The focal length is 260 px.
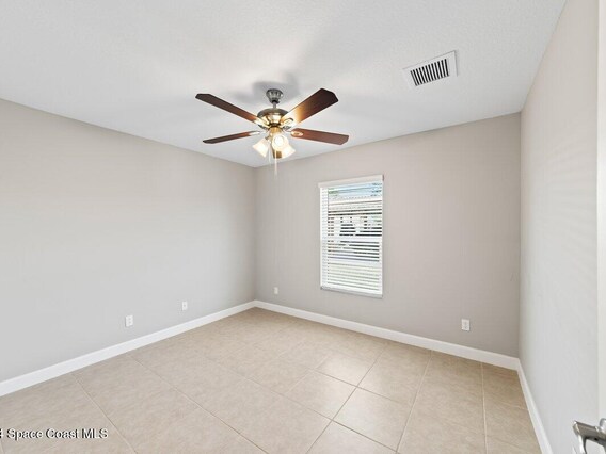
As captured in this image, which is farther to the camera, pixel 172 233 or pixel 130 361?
pixel 172 233

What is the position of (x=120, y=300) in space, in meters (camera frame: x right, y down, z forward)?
(-2.12, 0.85, 3.03)

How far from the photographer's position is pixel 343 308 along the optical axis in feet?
12.1

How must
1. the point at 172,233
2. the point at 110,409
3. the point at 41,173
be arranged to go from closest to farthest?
1. the point at 110,409
2. the point at 41,173
3. the point at 172,233

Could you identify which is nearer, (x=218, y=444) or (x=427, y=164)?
(x=218, y=444)

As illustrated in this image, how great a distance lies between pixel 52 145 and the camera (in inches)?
101

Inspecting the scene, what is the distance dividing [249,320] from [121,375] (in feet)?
5.75

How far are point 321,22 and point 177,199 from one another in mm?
2920

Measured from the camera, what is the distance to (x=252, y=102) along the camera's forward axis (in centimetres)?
236

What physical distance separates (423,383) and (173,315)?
3085 millimetres

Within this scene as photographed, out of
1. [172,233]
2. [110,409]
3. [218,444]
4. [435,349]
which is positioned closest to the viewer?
[218,444]

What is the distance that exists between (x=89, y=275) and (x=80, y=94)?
5.87 ft

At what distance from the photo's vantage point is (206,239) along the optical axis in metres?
3.96

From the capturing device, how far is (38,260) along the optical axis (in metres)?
2.48

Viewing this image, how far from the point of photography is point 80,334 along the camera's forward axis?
107 inches

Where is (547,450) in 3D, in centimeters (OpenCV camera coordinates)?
(147, 134, 155)

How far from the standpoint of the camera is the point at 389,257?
129 inches

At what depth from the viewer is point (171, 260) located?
11.6 feet

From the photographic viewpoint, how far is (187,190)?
3.71m

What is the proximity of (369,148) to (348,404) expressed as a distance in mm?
2863

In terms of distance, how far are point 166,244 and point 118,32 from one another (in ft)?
8.18

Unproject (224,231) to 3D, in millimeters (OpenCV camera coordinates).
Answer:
(-1269, 79, 4226)

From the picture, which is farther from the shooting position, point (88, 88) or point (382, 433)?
point (88, 88)
